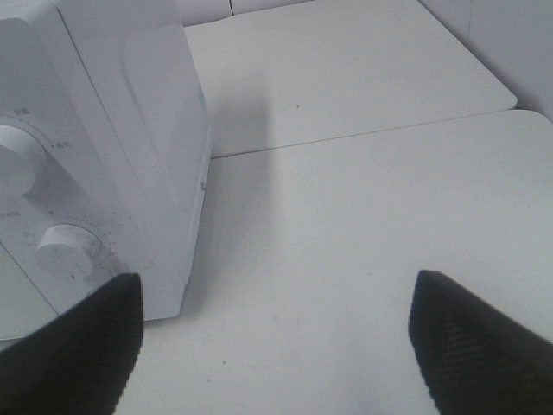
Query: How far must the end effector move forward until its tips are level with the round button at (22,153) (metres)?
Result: 0.127 metres ahead.
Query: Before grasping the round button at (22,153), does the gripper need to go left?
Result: Yep.
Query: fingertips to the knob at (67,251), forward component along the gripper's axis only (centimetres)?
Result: The knob at (67,251) is 14.6 centimetres ahead.
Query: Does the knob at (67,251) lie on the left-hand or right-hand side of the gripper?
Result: It's left for the knob at (67,251).
